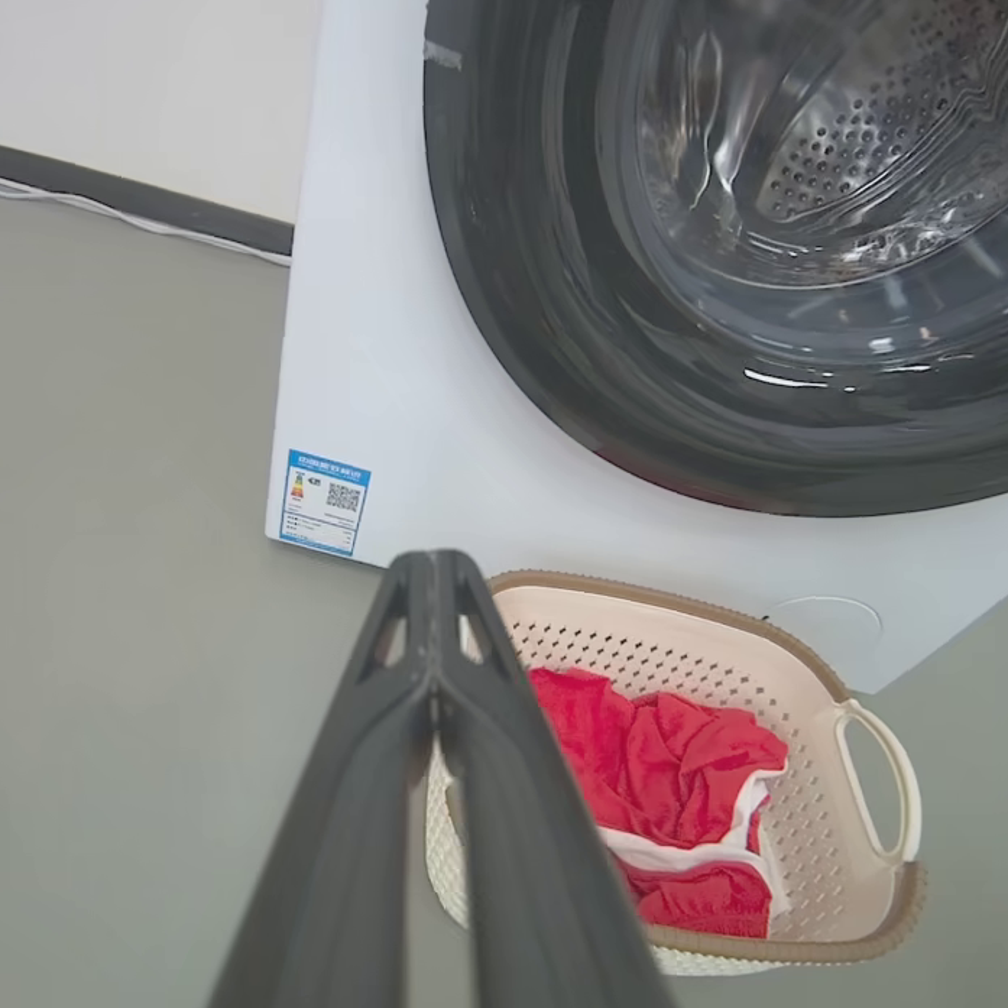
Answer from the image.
The handle at (853, 713) is at a depth of 486 millimetres.
Measured across, the blue-edged label at (326, 485) comes to 65 millimetres.
Along the camera's viewing axis, the blue-edged label at (326, 485) is 582 millimetres out.
The distance separating the handle at (853, 713) and the blue-edged label at (326, 485) is roughly 422 millimetres.
